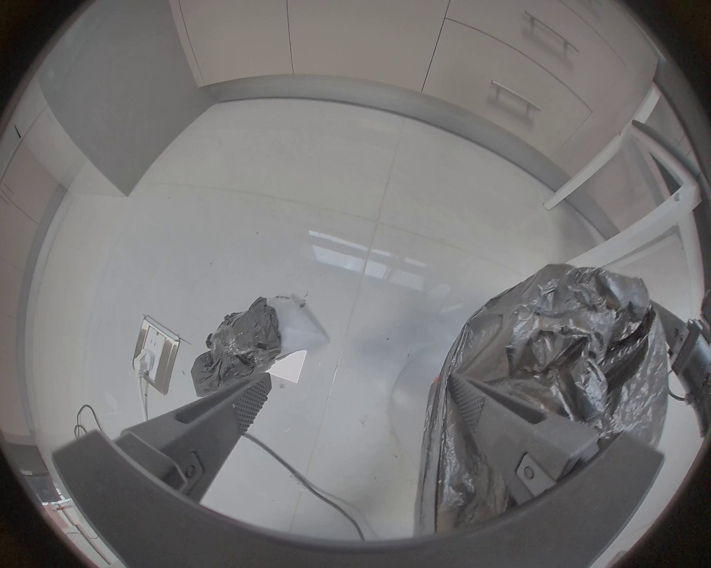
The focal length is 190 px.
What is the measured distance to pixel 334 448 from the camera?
235mm

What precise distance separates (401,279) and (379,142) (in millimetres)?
377

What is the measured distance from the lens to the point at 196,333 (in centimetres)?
26.5

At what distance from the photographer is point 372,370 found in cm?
27.7

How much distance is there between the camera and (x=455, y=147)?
458 millimetres

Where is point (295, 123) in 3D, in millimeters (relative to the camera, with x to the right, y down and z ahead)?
(-171, -461, 435)

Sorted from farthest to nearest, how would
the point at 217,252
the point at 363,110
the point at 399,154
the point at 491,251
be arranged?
the point at 363,110 > the point at 399,154 > the point at 491,251 > the point at 217,252

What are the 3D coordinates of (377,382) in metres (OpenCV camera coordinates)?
(0.033, 0.151, 0.272)

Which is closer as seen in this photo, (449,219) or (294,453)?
(294,453)

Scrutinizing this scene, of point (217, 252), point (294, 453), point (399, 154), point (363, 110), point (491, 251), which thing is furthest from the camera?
point (363, 110)

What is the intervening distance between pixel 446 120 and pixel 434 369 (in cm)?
69.6

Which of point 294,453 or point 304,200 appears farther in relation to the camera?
point 304,200

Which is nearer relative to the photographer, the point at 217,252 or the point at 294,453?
the point at 294,453

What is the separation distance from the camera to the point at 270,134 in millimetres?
414

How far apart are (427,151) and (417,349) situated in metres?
0.495

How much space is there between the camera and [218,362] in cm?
19.8

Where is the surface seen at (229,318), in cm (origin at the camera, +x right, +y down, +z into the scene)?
(-17.7, 5.0, 23.8)

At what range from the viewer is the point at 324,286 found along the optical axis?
309 mm

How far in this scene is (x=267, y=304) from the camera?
23.6 centimetres

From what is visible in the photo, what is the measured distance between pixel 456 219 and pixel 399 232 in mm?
144

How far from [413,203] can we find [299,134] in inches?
14.03

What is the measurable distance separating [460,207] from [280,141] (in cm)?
47.7

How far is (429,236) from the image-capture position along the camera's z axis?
35.4 cm
